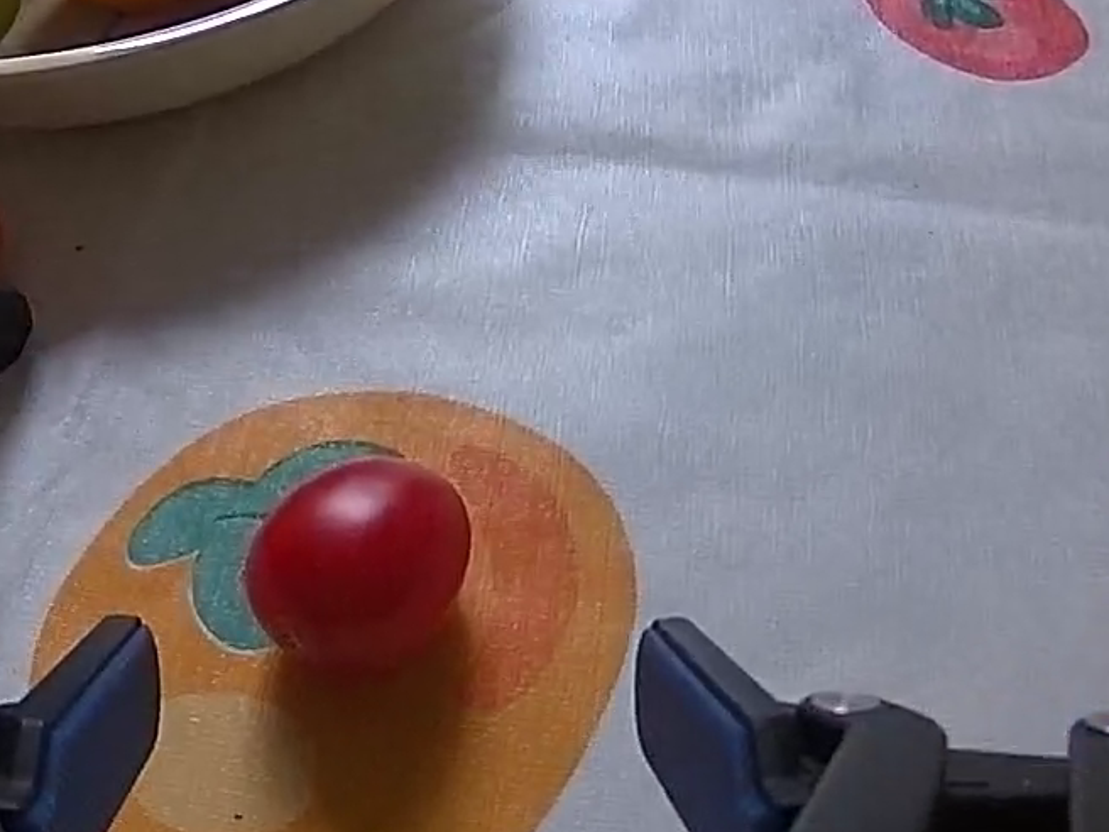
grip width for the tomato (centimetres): 3.0
